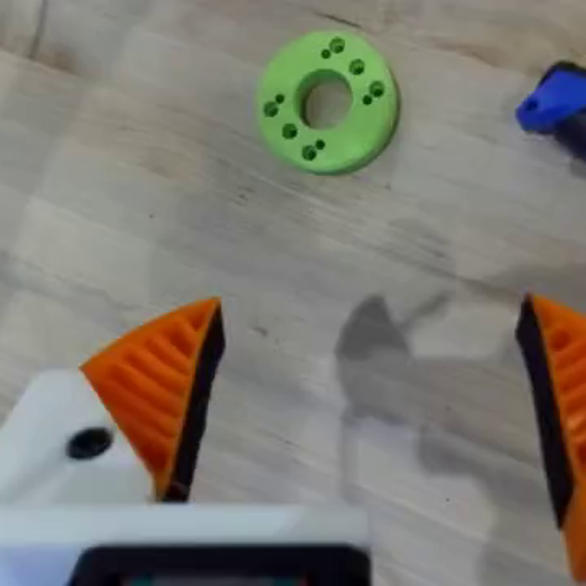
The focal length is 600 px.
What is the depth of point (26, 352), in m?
0.432
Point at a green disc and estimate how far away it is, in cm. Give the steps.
Position in the image: (331, 54)
Opposite edges: (327, 31), (327, 173)
Span in pixels = 173 - 31 = 142 px
Physical span ≈ 8.9 cm
Distance = focal length × physical span / span in pixels = 600 × 8.9 / 142 = 37.6 cm
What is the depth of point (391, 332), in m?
0.385
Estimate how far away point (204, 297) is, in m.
0.410
